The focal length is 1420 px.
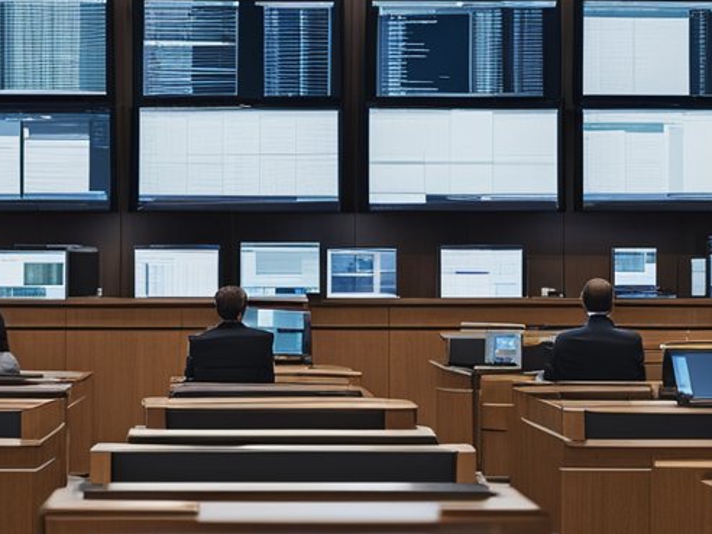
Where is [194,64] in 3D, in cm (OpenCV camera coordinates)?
(-116, -146, 1022)

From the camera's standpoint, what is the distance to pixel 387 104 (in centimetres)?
1031

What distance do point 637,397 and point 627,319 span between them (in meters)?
3.38

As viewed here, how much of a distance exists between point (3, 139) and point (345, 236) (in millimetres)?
2616

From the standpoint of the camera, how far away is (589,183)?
10.4 m

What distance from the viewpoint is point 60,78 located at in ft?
33.3

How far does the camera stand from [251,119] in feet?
33.7

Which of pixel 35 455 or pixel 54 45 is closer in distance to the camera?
pixel 35 455

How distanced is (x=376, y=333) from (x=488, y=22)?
247cm

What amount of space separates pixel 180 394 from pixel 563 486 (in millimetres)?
1704

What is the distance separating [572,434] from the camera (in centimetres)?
475

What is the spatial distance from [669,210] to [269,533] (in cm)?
873

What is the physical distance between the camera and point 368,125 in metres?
10.3

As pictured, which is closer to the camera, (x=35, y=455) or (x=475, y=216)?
(x=35, y=455)

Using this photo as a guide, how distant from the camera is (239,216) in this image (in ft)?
35.0

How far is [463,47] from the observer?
10.3m

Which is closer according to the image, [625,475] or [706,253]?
[625,475]

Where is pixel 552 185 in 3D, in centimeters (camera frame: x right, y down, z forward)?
(141, -58, 1036)

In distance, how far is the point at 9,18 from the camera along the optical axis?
10121 mm

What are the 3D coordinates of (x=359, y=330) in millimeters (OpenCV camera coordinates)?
(21, 429, 9560)

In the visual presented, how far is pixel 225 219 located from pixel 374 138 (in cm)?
130
